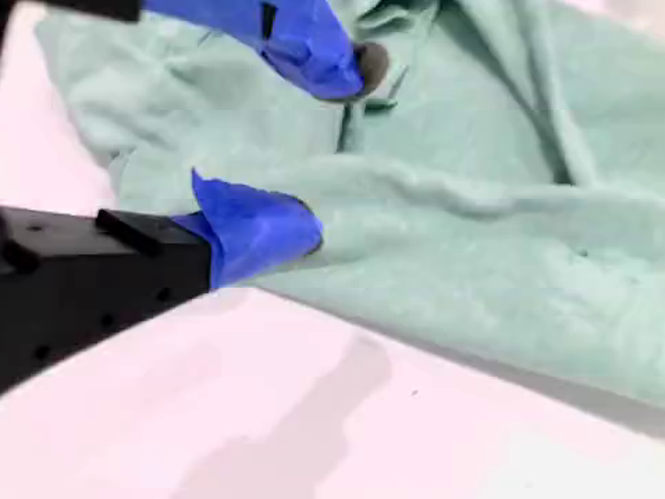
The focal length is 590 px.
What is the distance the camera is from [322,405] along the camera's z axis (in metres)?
0.189

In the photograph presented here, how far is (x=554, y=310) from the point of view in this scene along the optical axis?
167mm

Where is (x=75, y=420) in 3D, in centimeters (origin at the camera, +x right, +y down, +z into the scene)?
(-8.4, 6.2, 20.9)

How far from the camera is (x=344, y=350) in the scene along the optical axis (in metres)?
0.196

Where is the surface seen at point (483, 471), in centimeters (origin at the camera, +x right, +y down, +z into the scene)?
(4.2, 6.7, 16.7)

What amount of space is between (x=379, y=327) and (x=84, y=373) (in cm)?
10.4

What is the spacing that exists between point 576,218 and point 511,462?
0.257ft

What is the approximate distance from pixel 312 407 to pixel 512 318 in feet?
0.226

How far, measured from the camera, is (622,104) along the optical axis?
0.189 m

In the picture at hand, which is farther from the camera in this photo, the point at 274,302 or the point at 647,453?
the point at 274,302

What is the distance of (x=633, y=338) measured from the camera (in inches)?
6.21

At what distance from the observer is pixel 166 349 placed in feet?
0.704

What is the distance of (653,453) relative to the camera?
0.158 m

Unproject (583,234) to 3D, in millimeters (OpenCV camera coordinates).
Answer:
(75, -5, 174)

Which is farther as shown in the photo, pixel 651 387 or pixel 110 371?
pixel 110 371

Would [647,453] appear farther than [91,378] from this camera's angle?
No

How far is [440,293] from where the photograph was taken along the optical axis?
18.3 centimetres

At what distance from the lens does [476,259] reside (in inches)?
7.17

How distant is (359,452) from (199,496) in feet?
0.161

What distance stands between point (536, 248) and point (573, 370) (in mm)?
40

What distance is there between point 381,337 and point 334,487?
0.050m
